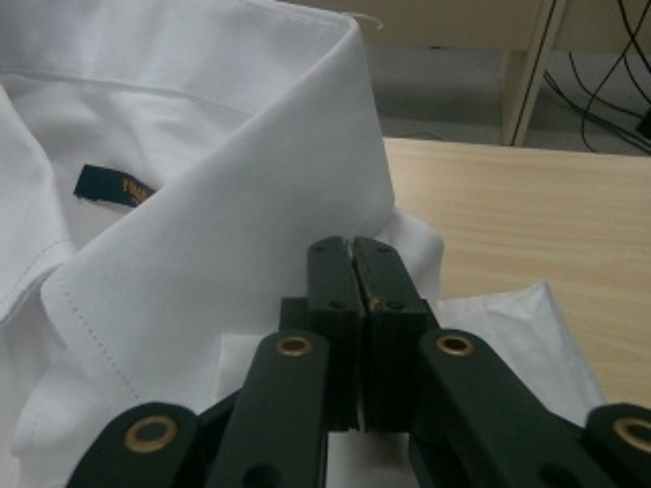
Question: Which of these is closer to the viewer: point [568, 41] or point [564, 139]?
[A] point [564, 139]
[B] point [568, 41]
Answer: [B] point [568, 41]

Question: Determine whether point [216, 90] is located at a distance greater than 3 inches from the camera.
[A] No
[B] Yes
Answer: [B] Yes

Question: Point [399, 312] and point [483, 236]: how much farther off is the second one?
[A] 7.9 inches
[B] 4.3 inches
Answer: [A] 7.9 inches

